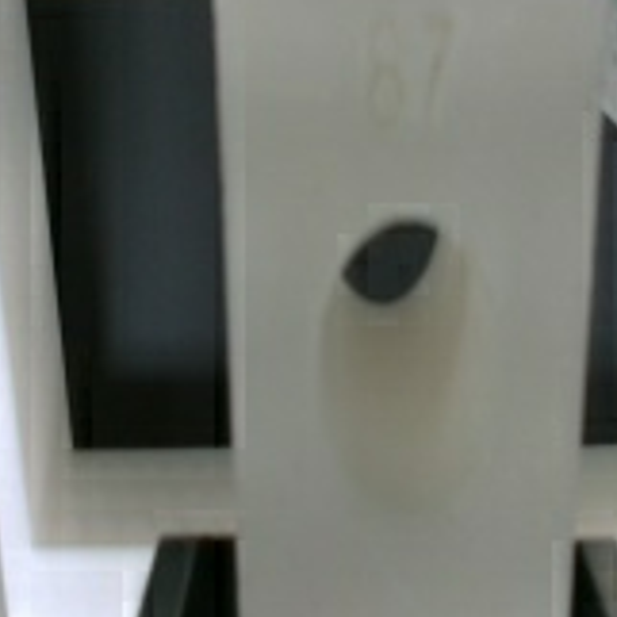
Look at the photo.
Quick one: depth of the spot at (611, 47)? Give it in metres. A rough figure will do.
About 0.16 m from the camera.
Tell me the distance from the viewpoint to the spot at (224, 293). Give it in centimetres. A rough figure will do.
Its depth is about 20 cm.
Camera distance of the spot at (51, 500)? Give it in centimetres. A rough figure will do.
It's about 19 cm away.
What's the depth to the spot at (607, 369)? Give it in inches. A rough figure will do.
Depth: 8 in.
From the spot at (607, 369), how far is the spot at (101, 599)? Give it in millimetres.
Around 166 mm.
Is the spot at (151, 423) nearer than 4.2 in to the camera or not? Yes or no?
No
